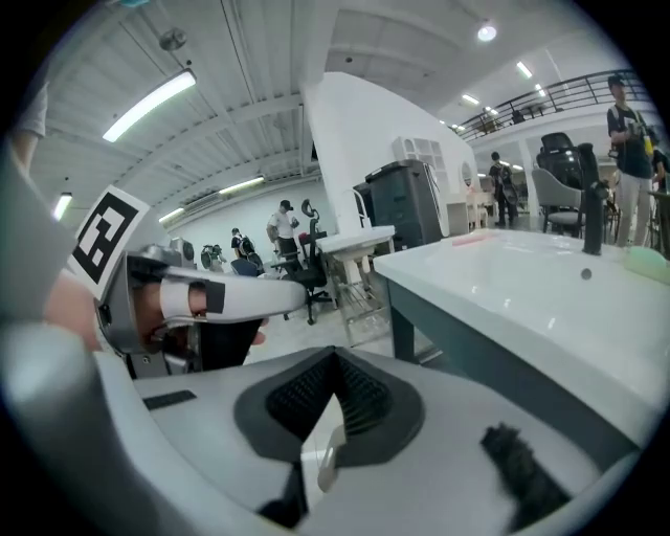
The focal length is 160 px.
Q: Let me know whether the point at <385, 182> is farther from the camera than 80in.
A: No
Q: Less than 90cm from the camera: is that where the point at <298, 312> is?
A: No
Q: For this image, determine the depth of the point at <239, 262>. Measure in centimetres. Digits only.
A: 180.9
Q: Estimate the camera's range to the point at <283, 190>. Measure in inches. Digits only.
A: 161.8
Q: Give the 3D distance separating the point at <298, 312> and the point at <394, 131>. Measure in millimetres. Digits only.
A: 3311
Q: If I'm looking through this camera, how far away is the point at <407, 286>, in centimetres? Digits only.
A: 23.9
